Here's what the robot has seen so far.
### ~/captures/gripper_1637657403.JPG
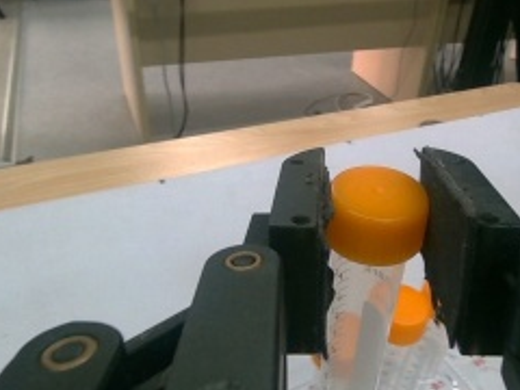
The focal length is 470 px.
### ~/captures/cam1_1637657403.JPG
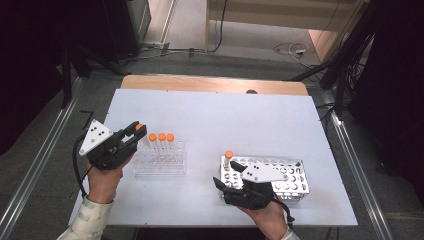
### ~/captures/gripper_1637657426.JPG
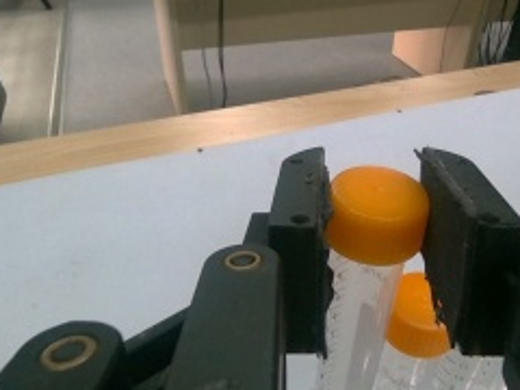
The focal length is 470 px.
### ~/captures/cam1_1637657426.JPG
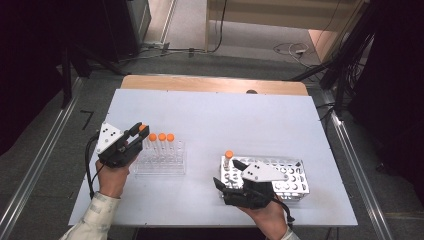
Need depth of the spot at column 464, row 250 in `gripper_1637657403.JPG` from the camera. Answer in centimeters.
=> Approx. 7.6 centimetres
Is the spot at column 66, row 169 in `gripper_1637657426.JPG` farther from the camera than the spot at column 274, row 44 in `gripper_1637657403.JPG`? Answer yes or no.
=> No
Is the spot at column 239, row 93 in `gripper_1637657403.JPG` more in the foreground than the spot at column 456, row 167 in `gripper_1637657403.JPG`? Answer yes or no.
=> No
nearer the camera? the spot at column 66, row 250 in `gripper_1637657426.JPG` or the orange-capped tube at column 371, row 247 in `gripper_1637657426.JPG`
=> The orange-capped tube at column 371, row 247 in `gripper_1637657426.JPG`
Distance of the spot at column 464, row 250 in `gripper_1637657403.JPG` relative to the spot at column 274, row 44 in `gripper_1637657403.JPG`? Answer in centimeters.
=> Approx. 166.8 centimetres
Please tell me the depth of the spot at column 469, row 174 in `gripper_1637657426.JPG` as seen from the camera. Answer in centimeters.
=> Approx. 8.9 centimetres
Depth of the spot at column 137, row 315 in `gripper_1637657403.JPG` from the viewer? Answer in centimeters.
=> Approx. 31.7 centimetres
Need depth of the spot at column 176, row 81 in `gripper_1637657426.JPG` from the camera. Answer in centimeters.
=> Approx. 166.1 centimetres
